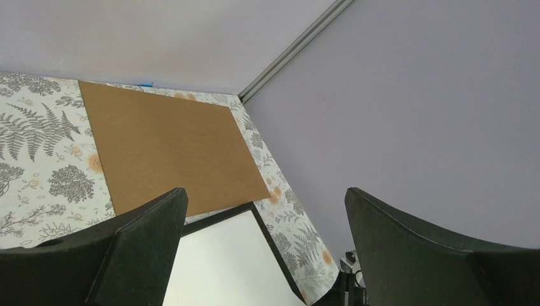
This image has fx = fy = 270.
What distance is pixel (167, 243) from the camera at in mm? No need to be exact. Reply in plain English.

Roughly 119 millimeters.

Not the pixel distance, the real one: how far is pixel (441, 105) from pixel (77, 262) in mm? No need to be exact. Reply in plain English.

I'd say 787 millimeters.

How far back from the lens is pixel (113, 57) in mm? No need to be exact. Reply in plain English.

It's roughly 516 millimeters from the lens.

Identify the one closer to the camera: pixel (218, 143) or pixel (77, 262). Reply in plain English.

Pixel (77, 262) is nearer.

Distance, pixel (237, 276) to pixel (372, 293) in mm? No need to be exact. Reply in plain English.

Just about 466 millimeters.

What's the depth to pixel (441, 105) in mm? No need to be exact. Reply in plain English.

That's 676 millimeters.

